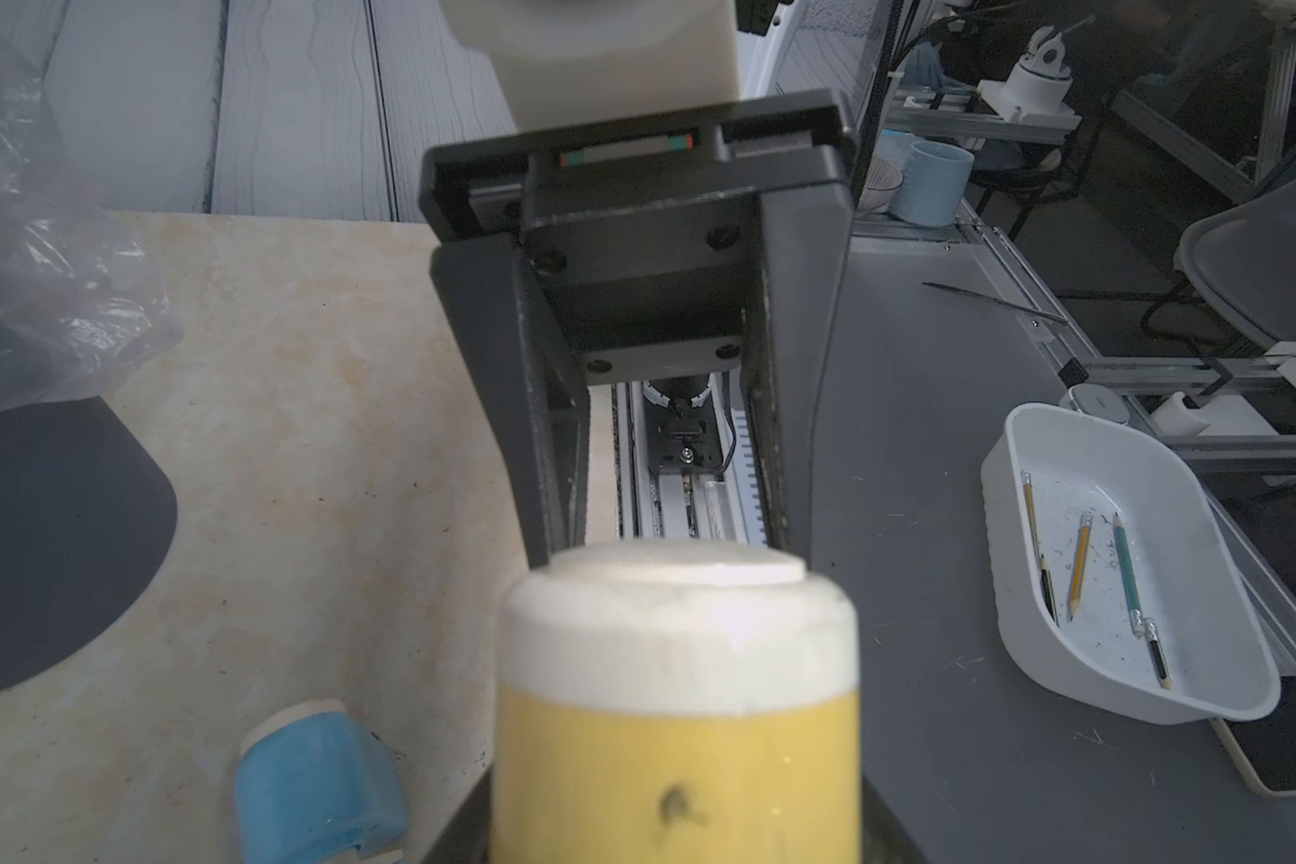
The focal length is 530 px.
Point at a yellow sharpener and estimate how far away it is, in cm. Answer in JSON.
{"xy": [676, 775], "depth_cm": 5.4}
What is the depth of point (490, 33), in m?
0.07
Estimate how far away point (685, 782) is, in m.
0.05
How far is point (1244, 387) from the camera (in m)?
0.63
